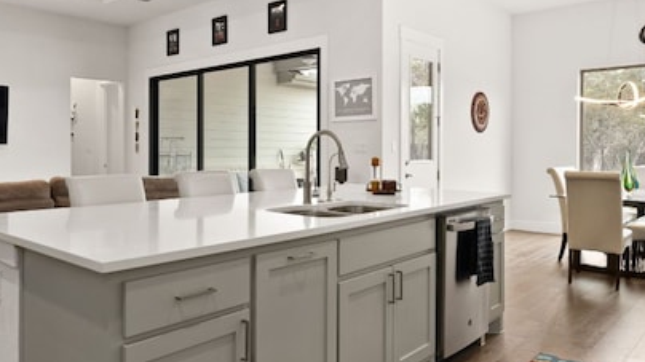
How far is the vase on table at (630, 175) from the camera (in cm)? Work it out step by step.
Edges: (623, 156), (633, 191)
Physical size ~ 35.6 cm
Apparent size = sqrt((633 - 623)**2 + (191 - 156)**2) = 36 px
Focal length ~ 540 px
Depth = focal length * physical size / apparent size = 540 * 35.6 / 36 = 534.0 cm
